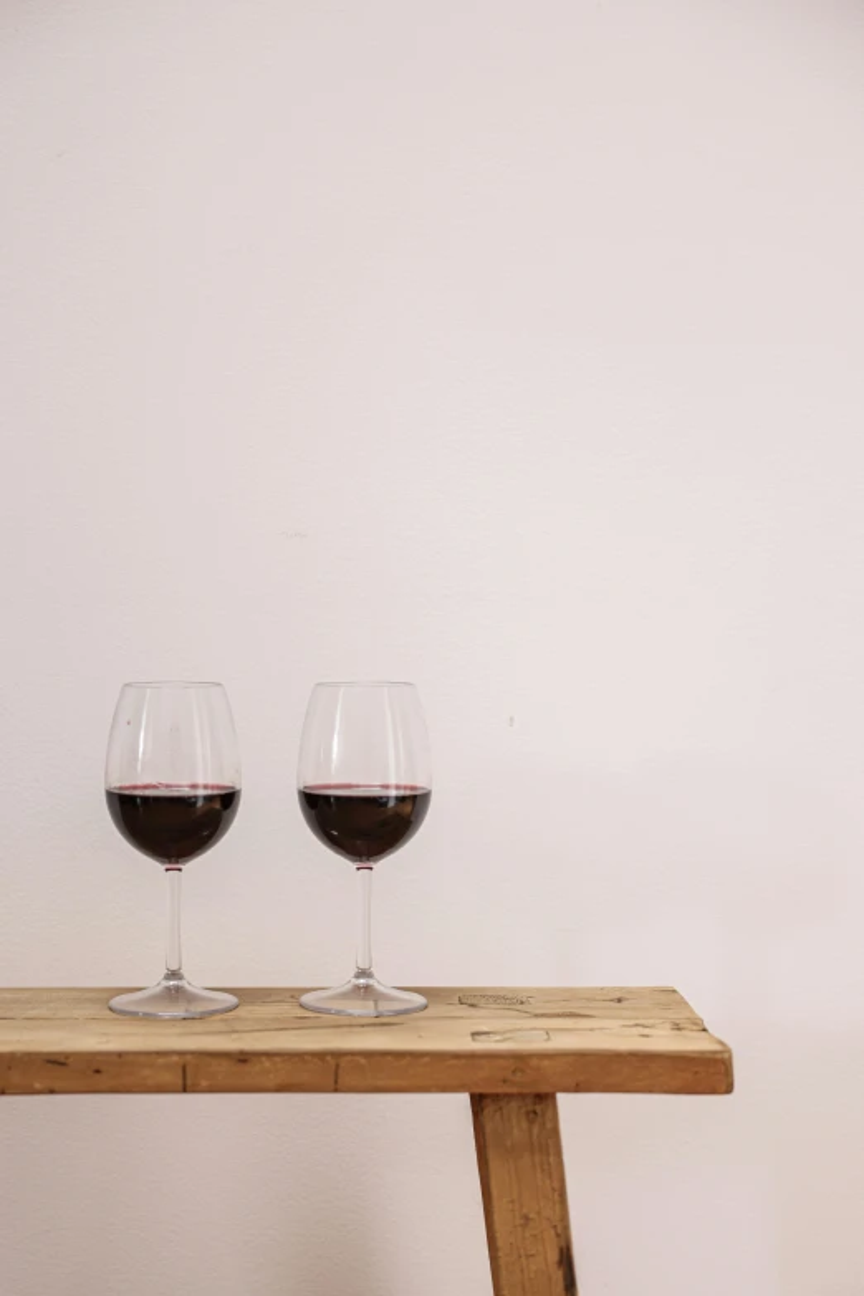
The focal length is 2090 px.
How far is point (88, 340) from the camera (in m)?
1.628
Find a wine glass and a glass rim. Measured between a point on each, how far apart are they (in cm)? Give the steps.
Wine glass: pixel (174, 808), depth ≈ 130.3 cm
Glass rim: pixel (172, 684), depth ≈ 133.7 cm
Gap across the image ≈ 7.7 cm
Depth gap = 133.7 − 130.3 = 3.4 cm
Straight-line distance = √(gap across the image² + depth gap²) = √(7.7² + 3.4²) = 8.4 cm
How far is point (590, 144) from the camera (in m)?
1.642
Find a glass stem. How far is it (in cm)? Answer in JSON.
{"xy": [364, 924], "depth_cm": 134.1}
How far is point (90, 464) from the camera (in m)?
1.621
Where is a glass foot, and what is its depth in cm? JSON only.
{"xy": [172, 1000], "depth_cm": 133.1}
